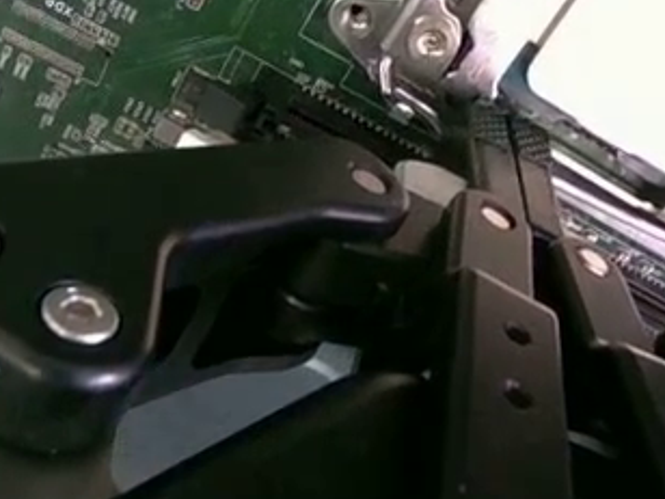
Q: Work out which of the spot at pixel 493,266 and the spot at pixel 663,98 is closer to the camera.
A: The spot at pixel 493,266.
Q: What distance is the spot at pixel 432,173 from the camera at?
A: Approximately 13.0 cm.
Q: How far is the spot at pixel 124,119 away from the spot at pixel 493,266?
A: Approximately 8.5 cm.
